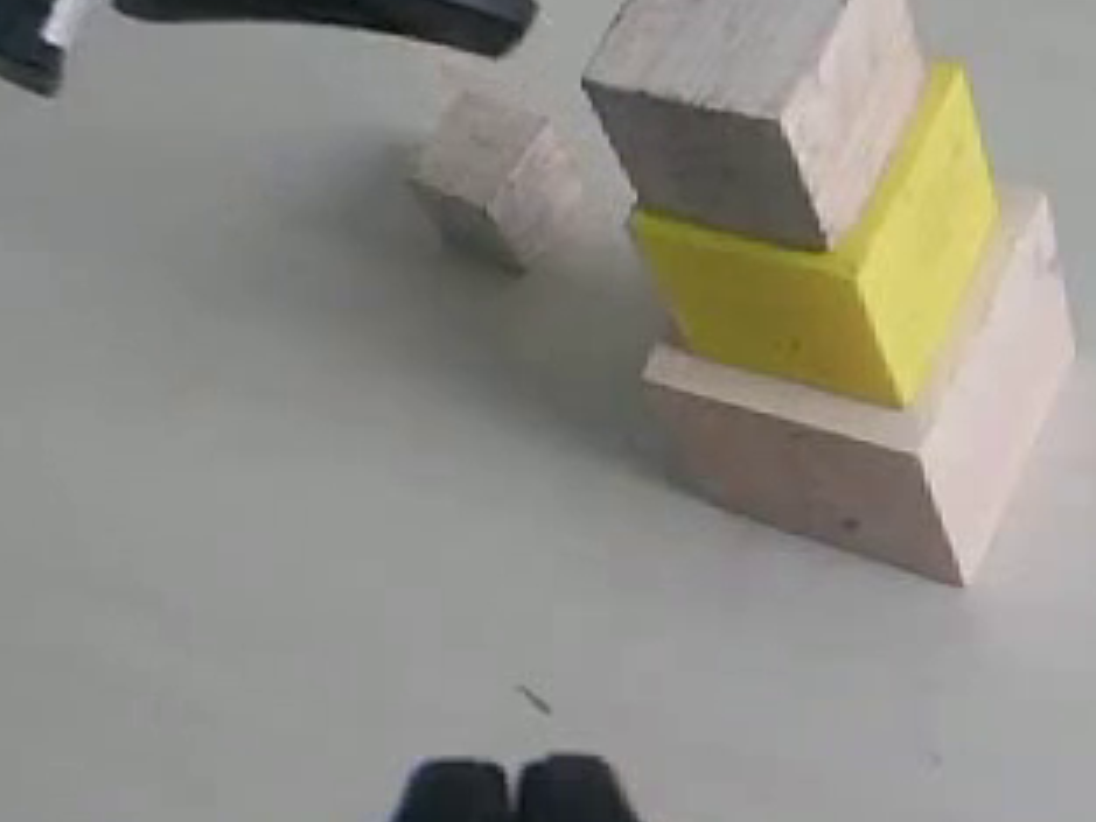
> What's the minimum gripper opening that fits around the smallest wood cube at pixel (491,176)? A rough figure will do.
About 5 centimetres.
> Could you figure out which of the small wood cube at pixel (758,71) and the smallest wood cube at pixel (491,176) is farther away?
The smallest wood cube.
